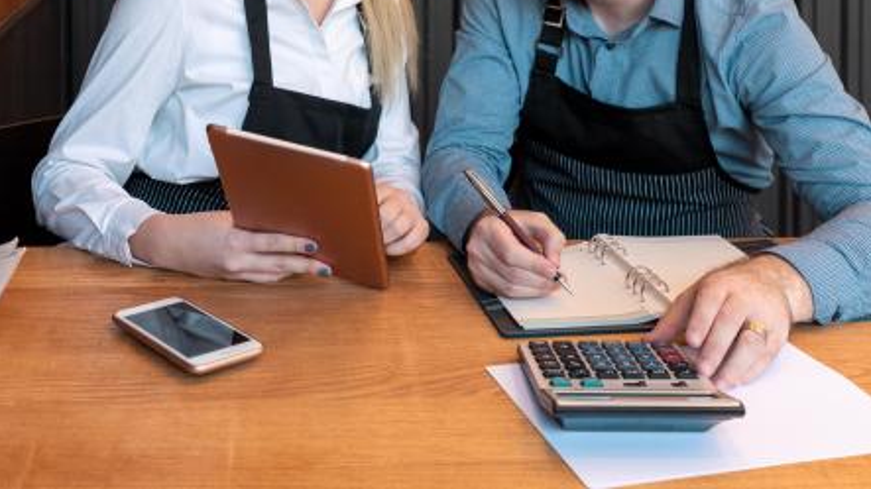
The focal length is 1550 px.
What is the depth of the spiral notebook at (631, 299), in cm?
166.6
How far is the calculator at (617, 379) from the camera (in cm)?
126.6
